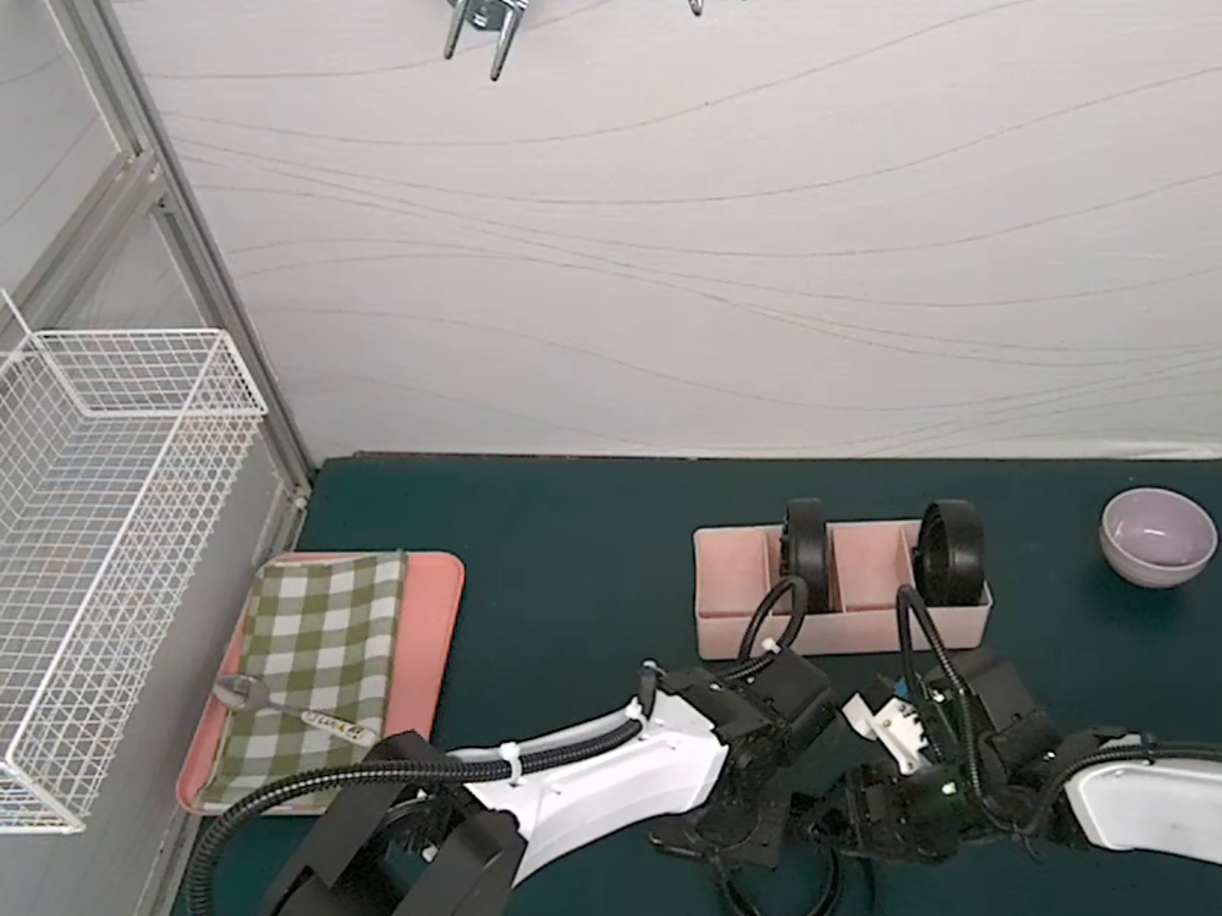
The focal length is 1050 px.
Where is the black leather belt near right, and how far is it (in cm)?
(802, 553), 98.5 cm
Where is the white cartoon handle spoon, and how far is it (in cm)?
(240, 691), 100.1 cm
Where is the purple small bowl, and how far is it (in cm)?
(1150, 537), 113.8 cm
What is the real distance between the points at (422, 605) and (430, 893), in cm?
67.0
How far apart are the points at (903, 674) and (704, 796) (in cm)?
26.4
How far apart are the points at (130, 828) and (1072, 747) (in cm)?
81.1
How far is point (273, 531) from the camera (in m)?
1.218
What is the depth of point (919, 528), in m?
1.090
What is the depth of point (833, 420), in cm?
122.5
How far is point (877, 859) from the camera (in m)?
0.889
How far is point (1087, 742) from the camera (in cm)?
71.6
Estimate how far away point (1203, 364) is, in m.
1.177
